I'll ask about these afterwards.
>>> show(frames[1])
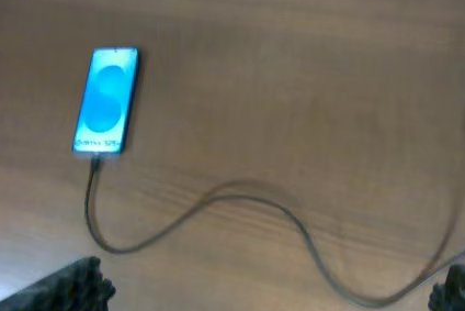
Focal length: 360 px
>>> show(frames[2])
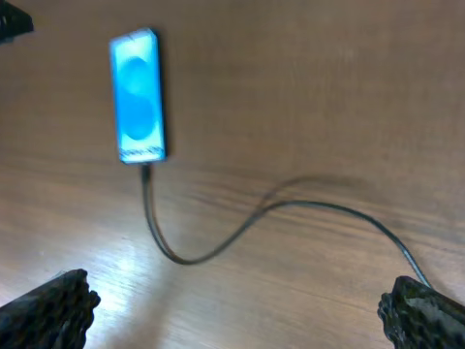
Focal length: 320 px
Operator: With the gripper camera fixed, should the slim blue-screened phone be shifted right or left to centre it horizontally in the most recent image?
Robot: Right.
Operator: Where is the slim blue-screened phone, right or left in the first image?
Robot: Left.
